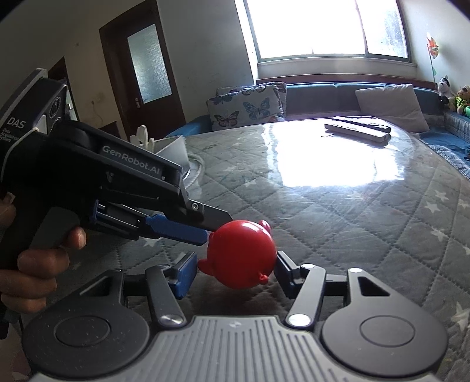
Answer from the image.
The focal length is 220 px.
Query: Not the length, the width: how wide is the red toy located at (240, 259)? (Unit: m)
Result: Approx. 0.040 metres.
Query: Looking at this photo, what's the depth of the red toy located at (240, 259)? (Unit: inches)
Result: Approx. 4.6 inches.
